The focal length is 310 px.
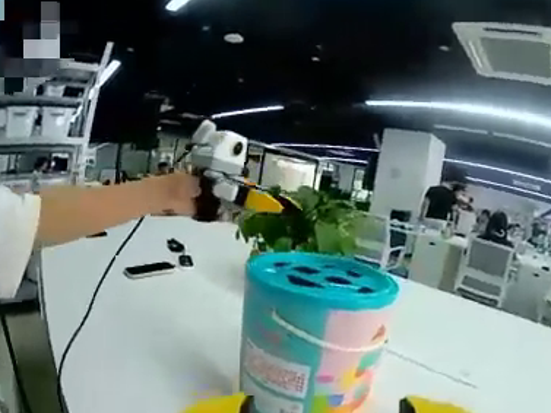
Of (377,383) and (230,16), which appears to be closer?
(377,383)

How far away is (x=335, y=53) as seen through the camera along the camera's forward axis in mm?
3263

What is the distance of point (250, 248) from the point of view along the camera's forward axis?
4.454ft

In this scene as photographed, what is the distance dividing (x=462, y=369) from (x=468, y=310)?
17.84 inches

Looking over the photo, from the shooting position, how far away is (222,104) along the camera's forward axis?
5.891 metres

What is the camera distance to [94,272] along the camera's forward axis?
2.637 feet

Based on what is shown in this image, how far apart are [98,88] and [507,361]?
2666 mm

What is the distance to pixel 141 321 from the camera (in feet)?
1.865

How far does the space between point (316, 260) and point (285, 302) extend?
0.172 m

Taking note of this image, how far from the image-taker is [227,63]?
13.173 feet

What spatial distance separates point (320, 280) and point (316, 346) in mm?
92

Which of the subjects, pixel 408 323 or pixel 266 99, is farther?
pixel 266 99

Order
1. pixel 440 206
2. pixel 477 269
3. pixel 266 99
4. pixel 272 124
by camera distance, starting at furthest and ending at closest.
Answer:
pixel 272 124 → pixel 266 99 → pixel 440 206 → pixel 477 269

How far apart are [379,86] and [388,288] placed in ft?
13.569

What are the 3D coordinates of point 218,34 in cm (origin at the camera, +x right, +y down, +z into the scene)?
(-72.4, -208.0, 321.1)

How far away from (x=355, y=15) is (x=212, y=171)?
8.947ft

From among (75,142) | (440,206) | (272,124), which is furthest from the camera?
(272,124)

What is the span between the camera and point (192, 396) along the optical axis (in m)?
0.372

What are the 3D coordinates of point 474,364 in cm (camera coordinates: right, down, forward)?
(43.1, 33.1, 49.7)

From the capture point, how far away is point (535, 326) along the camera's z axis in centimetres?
71.3

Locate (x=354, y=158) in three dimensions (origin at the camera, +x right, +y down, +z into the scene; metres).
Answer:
(1.543, -0.992, 5.940)

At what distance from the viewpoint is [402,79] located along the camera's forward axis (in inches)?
135.03

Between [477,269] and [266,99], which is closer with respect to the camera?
[477,269]
